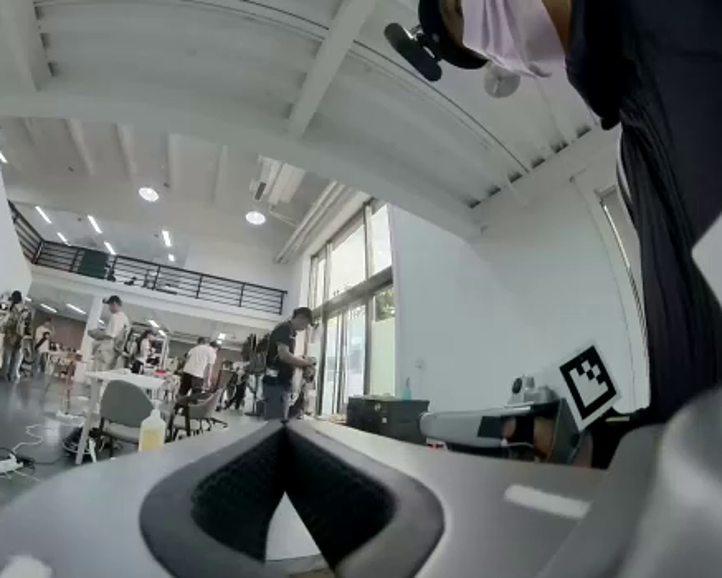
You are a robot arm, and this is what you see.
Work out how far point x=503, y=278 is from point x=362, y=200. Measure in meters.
3.70

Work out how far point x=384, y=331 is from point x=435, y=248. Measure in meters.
1.64

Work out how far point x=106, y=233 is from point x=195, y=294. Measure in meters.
3.89

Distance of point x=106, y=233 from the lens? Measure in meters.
5.11

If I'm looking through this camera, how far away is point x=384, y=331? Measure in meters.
4.10

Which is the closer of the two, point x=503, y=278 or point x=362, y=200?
point x=503, y=278

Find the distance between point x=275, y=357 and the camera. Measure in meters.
2.13

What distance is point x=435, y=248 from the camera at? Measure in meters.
3.07

